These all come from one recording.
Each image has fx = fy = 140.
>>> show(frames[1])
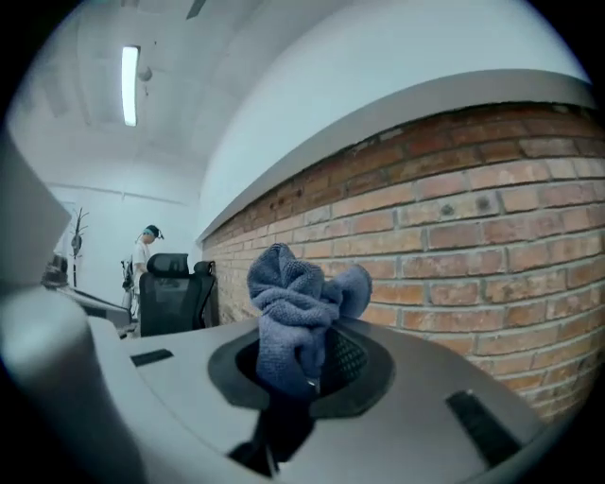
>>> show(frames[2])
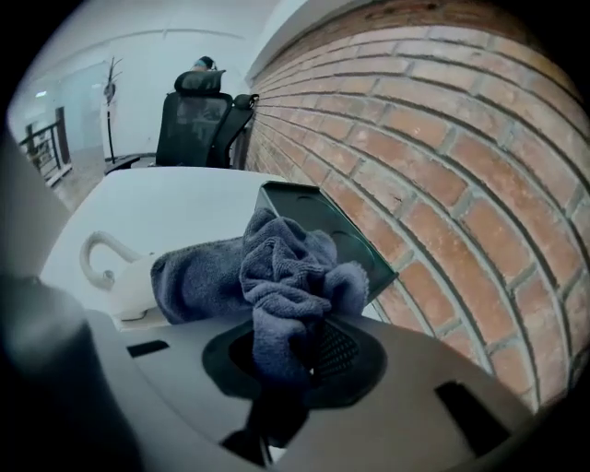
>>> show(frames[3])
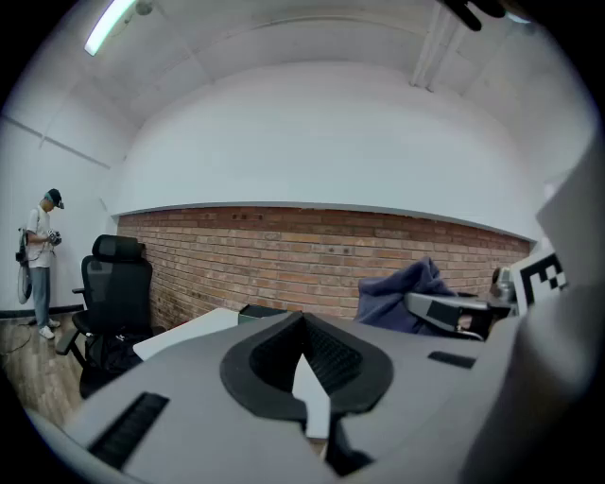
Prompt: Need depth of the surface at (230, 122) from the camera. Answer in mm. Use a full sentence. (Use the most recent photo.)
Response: The z-distance from the camera to the surface at (230, 122) is 853 millimetres.

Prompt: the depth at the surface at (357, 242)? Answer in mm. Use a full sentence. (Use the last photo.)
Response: The distance from the camera to the surface at (357, 242) is 799 millimetres.

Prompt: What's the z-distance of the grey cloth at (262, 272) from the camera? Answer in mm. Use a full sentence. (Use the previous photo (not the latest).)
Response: The z-distance from the camera to the grey cloth at (262, 272) is 94 millimetres.

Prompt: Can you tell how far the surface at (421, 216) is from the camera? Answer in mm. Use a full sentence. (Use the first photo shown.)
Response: The depth of the surface at (421, 216) is 271 millimetres.

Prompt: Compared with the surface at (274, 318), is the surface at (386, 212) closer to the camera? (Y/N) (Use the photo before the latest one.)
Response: N

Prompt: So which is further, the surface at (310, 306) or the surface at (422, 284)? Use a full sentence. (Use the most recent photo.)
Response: Measured from the camera, the farther of the surface at (310, 306) and the surface at (422, 284) is the surface at (310, 306).

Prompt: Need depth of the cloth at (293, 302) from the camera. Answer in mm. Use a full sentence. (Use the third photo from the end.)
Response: The estimated depth of the cloth at (293, 302) from the camera is 76 millimetres.

